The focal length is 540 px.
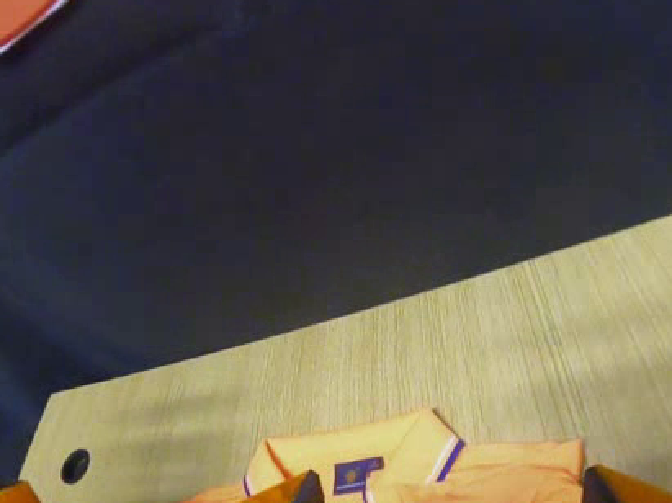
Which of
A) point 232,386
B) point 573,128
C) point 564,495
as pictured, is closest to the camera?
point 564,495

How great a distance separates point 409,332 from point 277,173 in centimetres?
19.3

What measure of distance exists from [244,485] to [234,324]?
156 mm

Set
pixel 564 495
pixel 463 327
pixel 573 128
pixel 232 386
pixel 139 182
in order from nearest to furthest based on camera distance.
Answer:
pixel 564 495 < pixel 573 128 < pixel 139 182 < pixel 463 327 < pixel 232 386

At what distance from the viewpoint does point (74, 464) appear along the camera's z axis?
0.471 metres

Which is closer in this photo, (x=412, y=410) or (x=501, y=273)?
(x=412, y=410)

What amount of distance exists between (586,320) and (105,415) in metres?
0.494

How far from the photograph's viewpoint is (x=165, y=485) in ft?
1.300

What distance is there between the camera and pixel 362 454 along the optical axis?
13.46 inches

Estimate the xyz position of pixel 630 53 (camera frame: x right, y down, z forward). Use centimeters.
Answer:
(16.0, -13.1, 24.2)

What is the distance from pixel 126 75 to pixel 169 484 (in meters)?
0.359

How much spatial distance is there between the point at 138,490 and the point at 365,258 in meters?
0.313

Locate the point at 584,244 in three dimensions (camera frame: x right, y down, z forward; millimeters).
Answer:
(210, -8, 411)

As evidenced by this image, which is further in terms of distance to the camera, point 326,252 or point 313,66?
point 326,252

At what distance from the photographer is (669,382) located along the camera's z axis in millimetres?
274

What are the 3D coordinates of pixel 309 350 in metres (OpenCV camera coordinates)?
(-0.025, 0.099, 0.460)

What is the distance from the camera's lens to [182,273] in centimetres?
39.5

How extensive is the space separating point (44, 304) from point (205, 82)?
32.1 centimetres

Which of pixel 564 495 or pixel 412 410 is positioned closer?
pixel 564 495

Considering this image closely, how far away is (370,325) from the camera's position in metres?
0.452

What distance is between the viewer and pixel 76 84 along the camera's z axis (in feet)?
0.895

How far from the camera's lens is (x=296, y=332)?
0.487 m

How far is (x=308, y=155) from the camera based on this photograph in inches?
12.12
